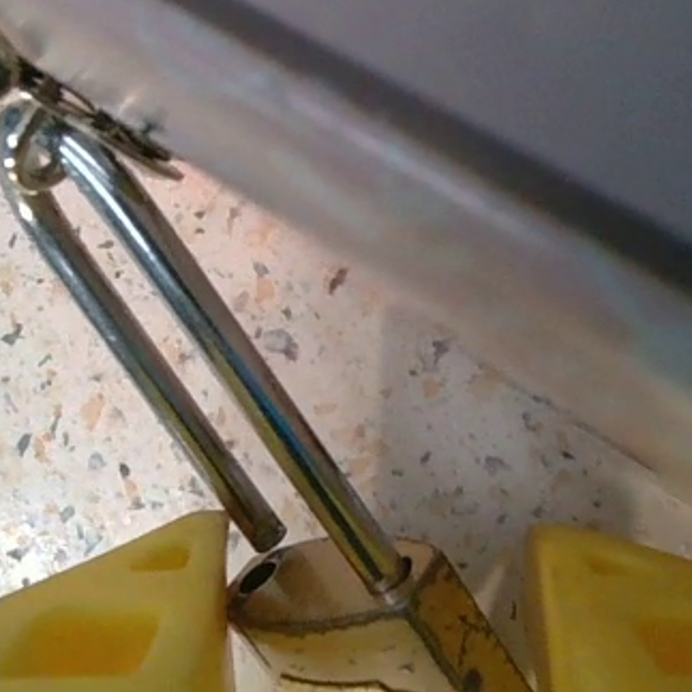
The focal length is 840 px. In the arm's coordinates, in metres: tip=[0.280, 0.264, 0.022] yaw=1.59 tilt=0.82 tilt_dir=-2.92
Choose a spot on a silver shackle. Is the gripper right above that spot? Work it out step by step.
Silver shackle: at (204, 309)
Going straight down, the gripper lands at: (394, 564)
Offset right in the picture ≈ -0.012 m
Offset up in the picture ≈ 0.022 m
Picture right, in the arm's axes = (cos(yaw), sin(yaw)) = (cos(1.59), sin(1.59)) = (-0.019, 1.000)
Picture up, in the arm's axes = (-sin(yaw), cos(yaw)) = (-1.000, -0.019)
Move = offset right × picture right + offset up × picture up = -0.012 × (-0.019, 1.000) + 0.022 × (-1.000, -0.019) = (-0.022, -0.012) m
Target = tip + move = (0.280, 0.264) + (-0.022, -0.012) = (0.258, 0.252) m
Distance to move = √((-0.022)² + (-0.012)²) = 0.025 m
Lined up (within 0.02 m)? 0.025 ≥ 0.02, so no
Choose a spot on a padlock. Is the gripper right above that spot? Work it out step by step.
Padlock: at (360, 682)
Going straight down, the gripper lands at: (394, 564)
Offset right in the picture ≈ -0.001 m
Offset up in the picture ≈ -0.011 m
Picture right, in the arm's axes = (cos(yaw), sin(yaw)) = (cos(1.59), sin(1.59)) = (-0.019, 1.000)
Picture up, in the arm's axes = (-sin(yaw), cos(yaw)) = (-1.000, -0.019)
Move = offset right × picture right + offset up × picture up = -0.001 × (-0.019, 1.000) + (-0.011) × (-1.000, -0.019) = (0.011, -0.001) m
Target = tip + move = (0.280, 0.264) + (0.011, -0.001) = (0.291, 0.263) m
Distance to move = √(0.011² + (-0.001)²) = 0.011 m
Lined up (within 0.02 m)? 0.011 < 0.02, so yes
